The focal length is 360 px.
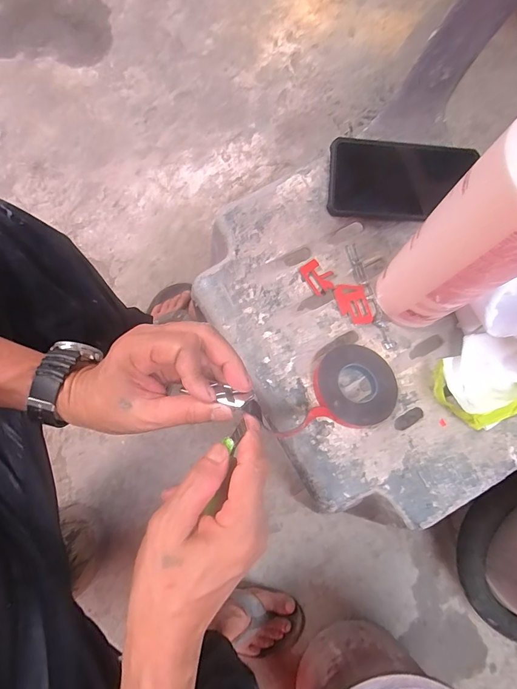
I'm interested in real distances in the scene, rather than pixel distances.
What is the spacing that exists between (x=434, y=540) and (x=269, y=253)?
644 mm

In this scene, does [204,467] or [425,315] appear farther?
[425,315]

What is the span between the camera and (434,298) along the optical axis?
1.029 feet

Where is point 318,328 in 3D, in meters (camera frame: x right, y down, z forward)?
(0.064, -0.017, 0.386)

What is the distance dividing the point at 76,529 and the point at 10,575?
0.312m

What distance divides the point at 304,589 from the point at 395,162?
712 mm

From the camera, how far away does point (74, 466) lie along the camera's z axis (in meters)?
0.699

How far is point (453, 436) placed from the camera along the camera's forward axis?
1.165ft

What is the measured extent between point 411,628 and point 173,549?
665 mm

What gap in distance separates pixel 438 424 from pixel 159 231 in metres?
0.680

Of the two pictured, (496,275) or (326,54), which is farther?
(326,54)

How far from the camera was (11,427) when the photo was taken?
358 mm

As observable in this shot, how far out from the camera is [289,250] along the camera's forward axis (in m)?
0.394

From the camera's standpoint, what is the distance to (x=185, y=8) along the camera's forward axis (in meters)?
0.933

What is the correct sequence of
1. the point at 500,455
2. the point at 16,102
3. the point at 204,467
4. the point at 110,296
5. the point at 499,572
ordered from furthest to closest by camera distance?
the point at 16,102
the point at 499,572
the point at 110,296
the point at 500,455
the point at 204,467

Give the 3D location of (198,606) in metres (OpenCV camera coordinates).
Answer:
(-0.035, 0.153, 0.213)

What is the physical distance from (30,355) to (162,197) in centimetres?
63.4

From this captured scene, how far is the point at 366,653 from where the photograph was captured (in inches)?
21.46

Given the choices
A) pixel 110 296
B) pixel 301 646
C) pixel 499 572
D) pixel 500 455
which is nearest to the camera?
pixel 500 455

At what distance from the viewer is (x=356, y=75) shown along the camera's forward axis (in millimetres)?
911

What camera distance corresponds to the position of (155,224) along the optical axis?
81.1cm

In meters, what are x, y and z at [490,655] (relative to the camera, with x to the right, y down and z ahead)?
(0.414, 0.555, 0.651)

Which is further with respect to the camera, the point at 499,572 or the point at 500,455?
the point at 499,572
